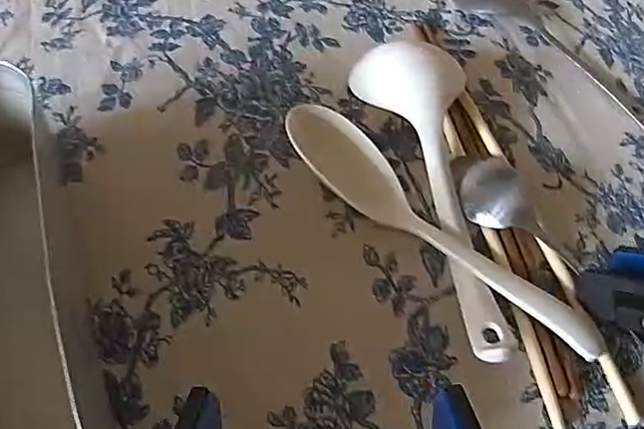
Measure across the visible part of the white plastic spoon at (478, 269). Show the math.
Physical span ≈ 15.1 cm
Endpoints: (288, 112), (587, 359)
Span in the image = sqrt((587 - 288)^2 + (359 - 112)^2) = 388 px
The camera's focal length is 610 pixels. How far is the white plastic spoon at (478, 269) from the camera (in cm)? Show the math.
Depth = focal length * physical span / span in the image = 610 * 15.1 / 388 = 23.7 cm
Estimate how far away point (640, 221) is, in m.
0.257
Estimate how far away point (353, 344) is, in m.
0.217
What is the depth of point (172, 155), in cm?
25.5
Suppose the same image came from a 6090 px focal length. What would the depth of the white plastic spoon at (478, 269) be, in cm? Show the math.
Depth = focal length * physical span / span in the image = 6090 * 15.1 / 388 = 237.0 cm
